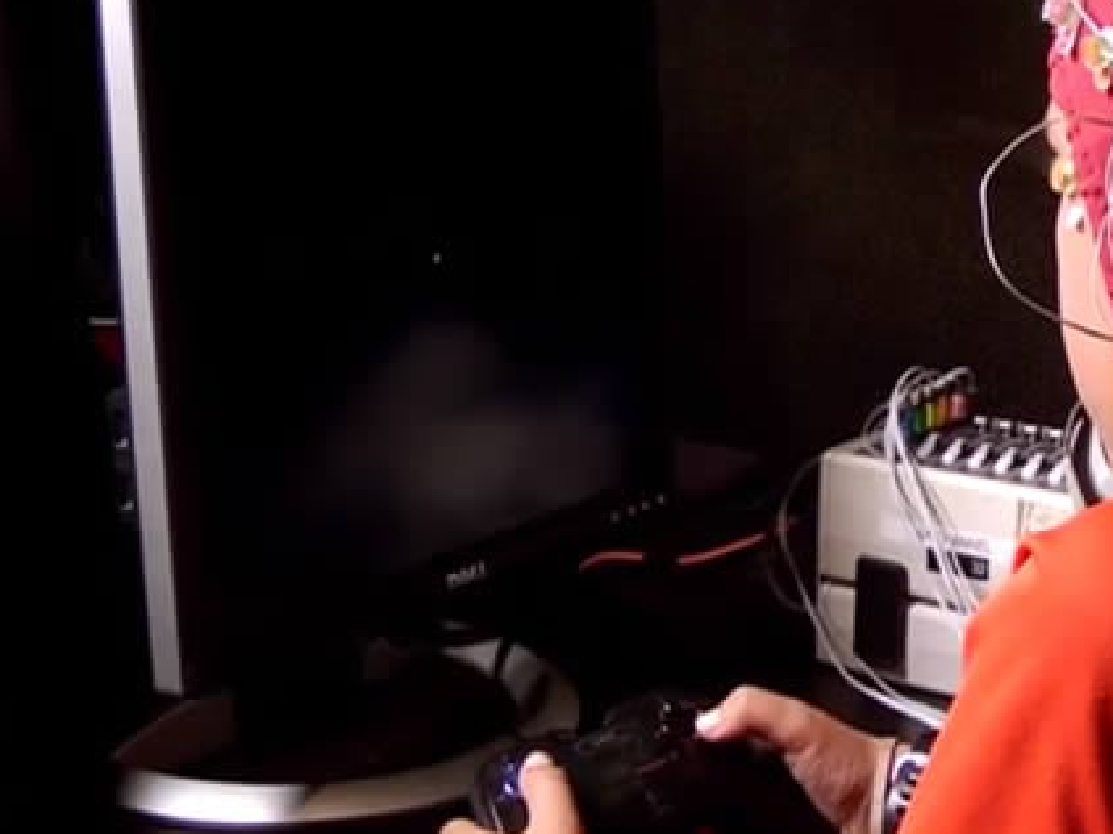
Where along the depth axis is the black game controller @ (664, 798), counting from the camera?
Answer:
About 1.32 metres.
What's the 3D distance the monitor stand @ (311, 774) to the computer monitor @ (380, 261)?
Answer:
About 0.23 metres apart.
